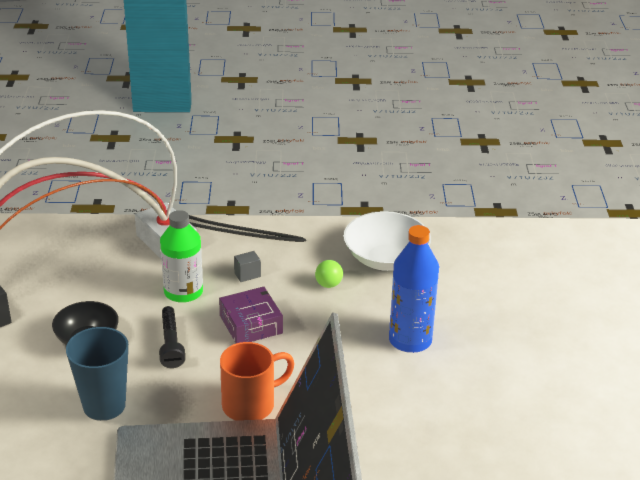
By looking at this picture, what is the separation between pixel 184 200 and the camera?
3.379 m

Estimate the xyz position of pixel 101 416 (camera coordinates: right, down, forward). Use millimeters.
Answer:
(-304, 246, 1686)

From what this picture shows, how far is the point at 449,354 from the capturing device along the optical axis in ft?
5.965

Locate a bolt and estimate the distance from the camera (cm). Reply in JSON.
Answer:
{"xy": [171, 345], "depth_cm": 176.6}

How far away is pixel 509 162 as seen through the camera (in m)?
3.569

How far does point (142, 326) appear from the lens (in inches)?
73.14

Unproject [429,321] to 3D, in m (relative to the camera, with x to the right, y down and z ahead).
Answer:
(0.162, 0.121, 1.796)

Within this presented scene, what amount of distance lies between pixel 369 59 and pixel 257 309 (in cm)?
236.4

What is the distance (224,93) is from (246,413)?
7.572 ft

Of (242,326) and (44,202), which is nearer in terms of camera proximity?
(242,326)

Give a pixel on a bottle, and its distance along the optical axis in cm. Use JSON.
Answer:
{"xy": [414, 294], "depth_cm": 175.4}

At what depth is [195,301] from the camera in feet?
6.263

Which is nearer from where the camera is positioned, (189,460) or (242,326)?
(189,460)

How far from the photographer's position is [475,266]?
1.995 meters

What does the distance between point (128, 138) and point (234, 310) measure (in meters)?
1.905

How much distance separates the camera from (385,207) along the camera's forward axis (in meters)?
3.368

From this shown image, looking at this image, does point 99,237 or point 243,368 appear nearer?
point 243,368

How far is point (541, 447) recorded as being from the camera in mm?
1666

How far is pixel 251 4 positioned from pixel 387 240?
2.541 metres
